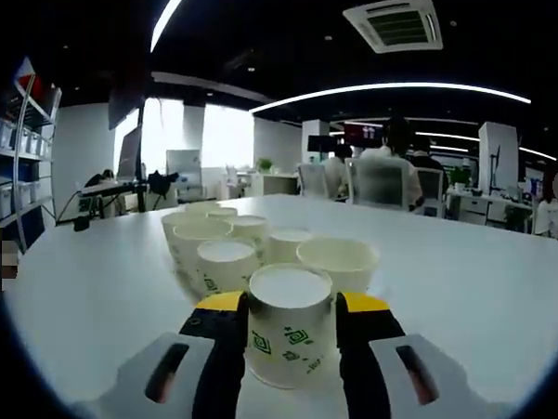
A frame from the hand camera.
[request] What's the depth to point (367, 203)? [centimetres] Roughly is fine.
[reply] It's about 123 centimetres away.
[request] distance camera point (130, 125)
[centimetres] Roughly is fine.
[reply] 319 centimetres or so.
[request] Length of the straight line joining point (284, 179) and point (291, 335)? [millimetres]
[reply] I'd say 4045 millimetres.
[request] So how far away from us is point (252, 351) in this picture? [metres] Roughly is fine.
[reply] Depth: 0.11 metres.
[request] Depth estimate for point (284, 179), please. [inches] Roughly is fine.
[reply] It's about 160 inches away.
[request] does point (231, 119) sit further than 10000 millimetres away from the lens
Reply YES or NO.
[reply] NO.
